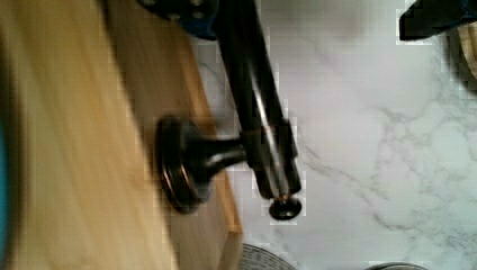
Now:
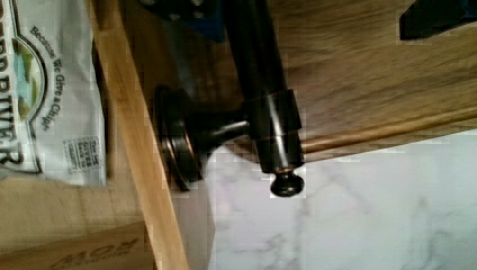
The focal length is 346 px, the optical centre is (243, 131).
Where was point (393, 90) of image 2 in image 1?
out of view
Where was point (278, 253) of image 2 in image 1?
out of view
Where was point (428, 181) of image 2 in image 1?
out of view
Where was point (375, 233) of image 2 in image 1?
out of view
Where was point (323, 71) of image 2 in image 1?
out of view
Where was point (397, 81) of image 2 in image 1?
out of view
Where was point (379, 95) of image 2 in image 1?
out of view
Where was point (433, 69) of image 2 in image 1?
out of view
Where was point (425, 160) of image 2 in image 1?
out of view
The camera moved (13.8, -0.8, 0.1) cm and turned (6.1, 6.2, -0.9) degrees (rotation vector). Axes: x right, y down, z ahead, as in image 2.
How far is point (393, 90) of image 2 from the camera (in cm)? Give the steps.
Match in image 1: out of view, so can't triangulate
Depth ≈ 23.0 cm
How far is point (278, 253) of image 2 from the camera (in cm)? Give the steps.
Match in image 1: out of view, so can't triangulate
Depth ≈ 25.6 cm
